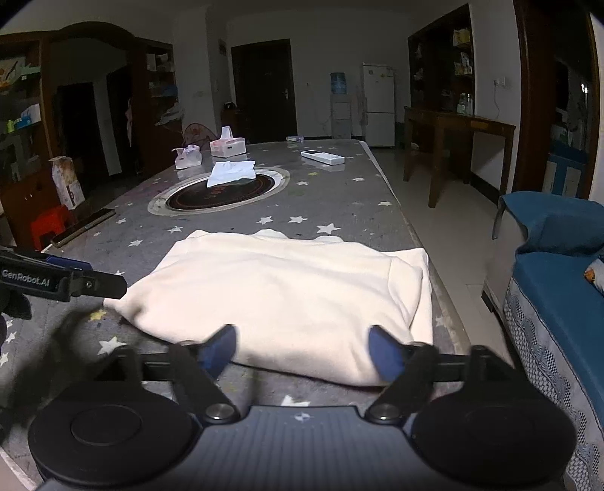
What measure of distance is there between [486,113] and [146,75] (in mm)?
4009

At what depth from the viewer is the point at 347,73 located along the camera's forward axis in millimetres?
3893

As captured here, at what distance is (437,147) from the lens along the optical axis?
180.4 centimetres

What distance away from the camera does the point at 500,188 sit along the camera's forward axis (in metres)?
1.979

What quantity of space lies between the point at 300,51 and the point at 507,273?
4670mm

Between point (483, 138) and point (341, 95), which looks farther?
point (341, 95)

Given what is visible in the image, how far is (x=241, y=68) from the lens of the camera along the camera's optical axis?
12.926ft

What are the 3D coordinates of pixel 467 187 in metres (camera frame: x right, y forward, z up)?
(1.782, 2.563, 0.799)

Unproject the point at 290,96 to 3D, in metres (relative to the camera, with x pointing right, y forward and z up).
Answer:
(-0.203, 4.219, 2.846)

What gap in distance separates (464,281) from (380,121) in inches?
140.84

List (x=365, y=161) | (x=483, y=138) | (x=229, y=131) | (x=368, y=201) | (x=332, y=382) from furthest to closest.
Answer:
(x=483, y=138), (x=229, y=131), (x=365, y=161), (x=368, y=201), (x=332, y=382)

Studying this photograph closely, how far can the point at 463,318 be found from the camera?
1.073 m

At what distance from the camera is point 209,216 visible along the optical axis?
431 millimetres

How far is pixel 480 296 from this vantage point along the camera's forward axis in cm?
118.8

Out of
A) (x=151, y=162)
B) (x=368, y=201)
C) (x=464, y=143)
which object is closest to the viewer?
(x=368, y=201)

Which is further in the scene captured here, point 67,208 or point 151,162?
point 151,162

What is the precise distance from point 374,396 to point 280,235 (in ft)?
0.745

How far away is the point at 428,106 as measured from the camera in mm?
3553

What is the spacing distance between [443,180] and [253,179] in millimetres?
2806

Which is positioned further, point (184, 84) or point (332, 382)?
point (184, 84)

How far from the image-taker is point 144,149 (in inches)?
126.94

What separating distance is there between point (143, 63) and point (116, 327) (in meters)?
4.030

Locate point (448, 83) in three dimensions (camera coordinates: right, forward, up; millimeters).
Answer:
(1936, 2779, 2356)
